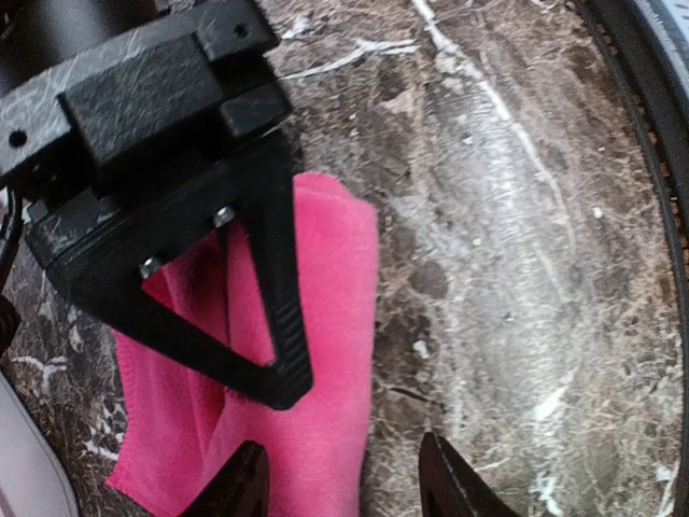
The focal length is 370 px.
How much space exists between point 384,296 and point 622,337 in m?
0.116

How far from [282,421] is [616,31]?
26.9 cm

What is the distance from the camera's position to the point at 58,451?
17.4cm

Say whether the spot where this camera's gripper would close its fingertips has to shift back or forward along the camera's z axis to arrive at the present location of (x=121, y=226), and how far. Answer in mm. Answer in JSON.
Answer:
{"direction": "back", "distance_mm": 23}

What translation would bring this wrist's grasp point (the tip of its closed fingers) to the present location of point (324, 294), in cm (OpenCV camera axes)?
(-0.6, -4.2, 3.5)

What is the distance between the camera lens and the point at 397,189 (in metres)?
0.159

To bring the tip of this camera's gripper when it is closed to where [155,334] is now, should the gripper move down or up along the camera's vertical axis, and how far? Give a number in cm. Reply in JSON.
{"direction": "up", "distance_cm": 3.6}

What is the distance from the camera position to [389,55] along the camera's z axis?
0.552 ft

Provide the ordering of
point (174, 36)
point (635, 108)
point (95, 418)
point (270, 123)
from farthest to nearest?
point (95, 418)
point (635, 108)
point (270, 123)
point (174, 36)

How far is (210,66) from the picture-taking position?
0.194ft

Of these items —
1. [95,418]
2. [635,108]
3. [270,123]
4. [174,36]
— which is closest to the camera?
[174,36]

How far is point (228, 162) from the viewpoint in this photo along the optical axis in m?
0.083

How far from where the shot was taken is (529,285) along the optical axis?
144mm

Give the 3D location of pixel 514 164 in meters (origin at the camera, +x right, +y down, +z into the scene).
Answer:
(0.081, -0.043, 0.151)

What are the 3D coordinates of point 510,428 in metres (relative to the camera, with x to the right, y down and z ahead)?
(0.076, 0.073, 0.137)

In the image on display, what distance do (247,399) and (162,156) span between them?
0.081 m

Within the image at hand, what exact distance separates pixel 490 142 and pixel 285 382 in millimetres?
134

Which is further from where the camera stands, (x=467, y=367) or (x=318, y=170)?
(x=318, y=170)

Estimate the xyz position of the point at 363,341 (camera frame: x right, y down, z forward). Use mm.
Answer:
(10, 29, 129)

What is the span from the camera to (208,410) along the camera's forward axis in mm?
142

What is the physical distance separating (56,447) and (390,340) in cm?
22.8

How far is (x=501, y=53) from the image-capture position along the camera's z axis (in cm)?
15.9

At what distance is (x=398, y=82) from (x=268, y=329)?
0.132 metres

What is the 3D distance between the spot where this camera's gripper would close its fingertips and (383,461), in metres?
0.065

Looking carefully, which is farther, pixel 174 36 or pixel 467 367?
pixel 467 367

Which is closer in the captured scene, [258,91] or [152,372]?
[258,91]

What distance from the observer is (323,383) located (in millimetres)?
119
